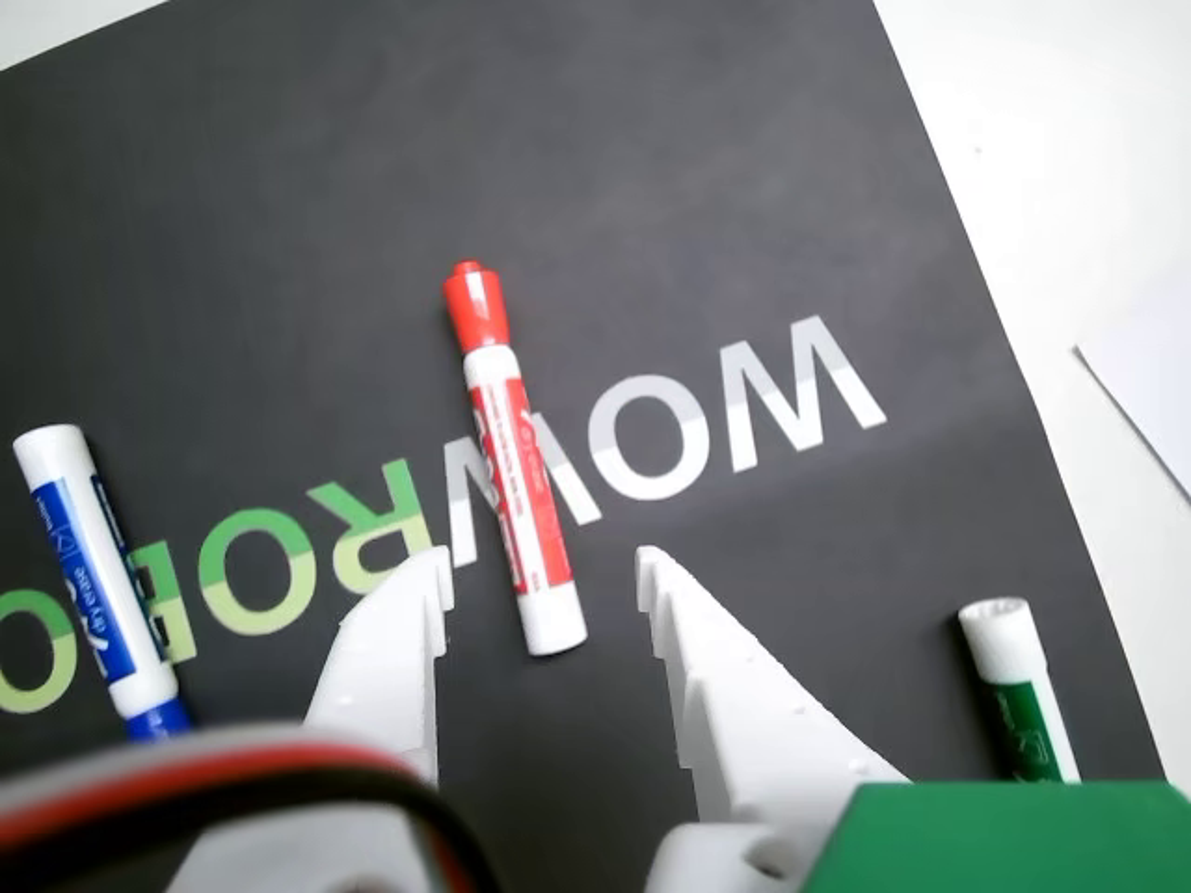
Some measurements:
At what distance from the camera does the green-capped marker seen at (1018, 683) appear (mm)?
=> 151 millimetres
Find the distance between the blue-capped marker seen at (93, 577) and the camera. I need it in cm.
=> 16.3 centimetres
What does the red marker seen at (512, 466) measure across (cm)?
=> 1.9 centimetres
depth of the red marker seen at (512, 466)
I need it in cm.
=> 16.3 centimetres
